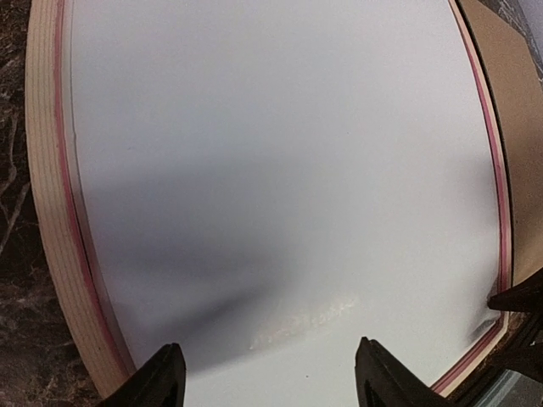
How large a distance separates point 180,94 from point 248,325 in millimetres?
114

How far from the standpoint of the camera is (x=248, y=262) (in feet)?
0.441

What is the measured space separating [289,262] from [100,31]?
5.91 inches

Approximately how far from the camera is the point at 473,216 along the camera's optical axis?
20.4 cm

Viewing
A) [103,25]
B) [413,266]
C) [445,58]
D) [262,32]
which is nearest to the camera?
[103,25]

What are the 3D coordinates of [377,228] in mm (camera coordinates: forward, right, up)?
(164, 67, -14)

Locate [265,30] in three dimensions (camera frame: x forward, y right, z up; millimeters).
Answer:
(141, 1, 96)

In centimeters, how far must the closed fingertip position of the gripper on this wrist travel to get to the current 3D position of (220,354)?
4.6

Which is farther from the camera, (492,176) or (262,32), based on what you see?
(492,176)

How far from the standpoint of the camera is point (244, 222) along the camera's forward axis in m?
0.135

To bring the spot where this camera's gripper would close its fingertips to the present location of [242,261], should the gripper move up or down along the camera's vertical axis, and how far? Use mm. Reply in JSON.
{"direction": "up", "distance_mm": 28}

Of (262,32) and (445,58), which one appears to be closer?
(262,32)

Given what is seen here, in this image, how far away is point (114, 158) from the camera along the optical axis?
4.46 inches

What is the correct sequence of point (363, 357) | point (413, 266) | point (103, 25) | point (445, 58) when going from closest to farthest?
point (363, 357), point (103, 25), point (413, 266), point (445, 58)

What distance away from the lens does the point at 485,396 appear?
235mm

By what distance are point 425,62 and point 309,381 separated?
24.4 cm

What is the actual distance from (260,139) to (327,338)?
0.114 metres

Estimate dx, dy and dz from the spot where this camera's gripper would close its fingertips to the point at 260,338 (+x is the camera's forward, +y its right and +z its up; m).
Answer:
(0.043, -0.005, -0.013)

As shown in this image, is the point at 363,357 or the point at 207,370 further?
the point at 207,370

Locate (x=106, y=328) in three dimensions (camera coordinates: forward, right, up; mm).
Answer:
(104, -67, -53)

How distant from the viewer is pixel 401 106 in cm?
17.6

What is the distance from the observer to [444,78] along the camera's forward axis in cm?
19.9

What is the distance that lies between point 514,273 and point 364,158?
0.868 feet

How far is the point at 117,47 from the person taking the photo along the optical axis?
113 mm

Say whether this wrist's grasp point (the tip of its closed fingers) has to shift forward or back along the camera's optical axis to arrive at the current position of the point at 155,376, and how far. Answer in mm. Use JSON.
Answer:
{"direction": "back", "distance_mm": 24}

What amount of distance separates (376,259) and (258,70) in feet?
0.412

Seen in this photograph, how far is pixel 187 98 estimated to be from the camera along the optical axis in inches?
4.97
